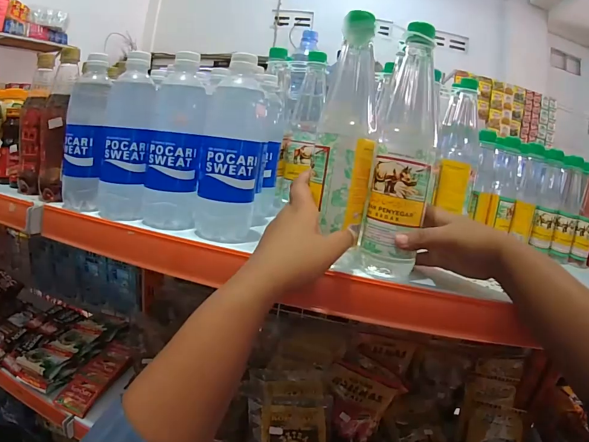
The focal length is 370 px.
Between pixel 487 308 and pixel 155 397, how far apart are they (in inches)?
12.30

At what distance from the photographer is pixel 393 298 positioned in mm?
346

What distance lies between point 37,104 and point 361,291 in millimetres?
514

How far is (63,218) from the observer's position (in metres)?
0.409

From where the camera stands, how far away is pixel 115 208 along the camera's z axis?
1.348 ft

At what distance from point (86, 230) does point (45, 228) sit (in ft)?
0.269

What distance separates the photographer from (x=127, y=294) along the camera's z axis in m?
0.862

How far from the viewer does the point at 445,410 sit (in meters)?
0.654

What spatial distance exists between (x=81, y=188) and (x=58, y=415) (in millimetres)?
424

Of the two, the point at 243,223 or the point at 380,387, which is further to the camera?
the point at 380,387

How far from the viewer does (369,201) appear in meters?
0.366

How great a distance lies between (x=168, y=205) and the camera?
410 mm

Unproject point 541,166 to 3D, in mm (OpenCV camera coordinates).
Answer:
(418, -93, 520)

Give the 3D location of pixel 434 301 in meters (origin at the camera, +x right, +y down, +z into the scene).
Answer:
(0.138, 0.078, 0.341)

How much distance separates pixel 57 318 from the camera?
0.703 m

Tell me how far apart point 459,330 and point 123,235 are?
1.234ft

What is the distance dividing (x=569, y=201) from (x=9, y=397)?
1366 mm

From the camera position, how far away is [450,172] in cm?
52.8

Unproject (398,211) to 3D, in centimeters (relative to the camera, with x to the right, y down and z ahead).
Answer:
(9.8, -0.9, 34.3)
